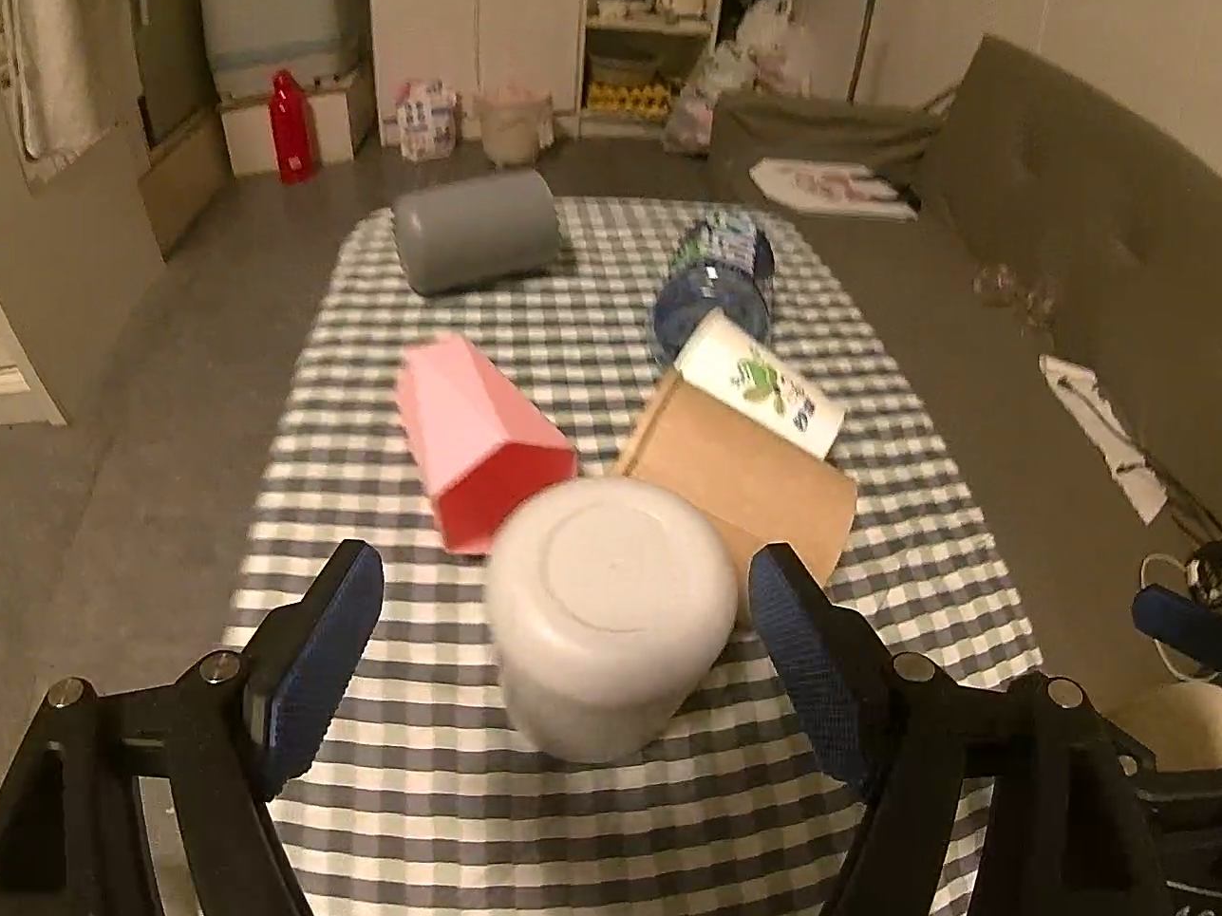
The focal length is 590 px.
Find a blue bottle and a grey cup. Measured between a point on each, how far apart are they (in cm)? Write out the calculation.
Blue bottle: pixel (714, 289), depth: about 30.4 cm
Grey cup: pixel (477, 231), depth: about 36.3 cm
Offset in the image plane: about 14.5 cm
Depth offset = 36.3 - 30.4 = 5.9 cm
Straight-line distance = sqrt(offset in the image plane^2 + depth offset^2) = sqrt(14.5^2 + 5.9^2) = 15.7 cm
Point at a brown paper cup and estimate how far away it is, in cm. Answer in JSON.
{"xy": [742, 477], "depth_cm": 19.3}
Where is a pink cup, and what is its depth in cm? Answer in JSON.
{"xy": [482, 444], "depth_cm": 21.6}
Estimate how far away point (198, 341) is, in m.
1.10
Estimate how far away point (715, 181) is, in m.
1.14
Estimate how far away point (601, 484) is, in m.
0.16
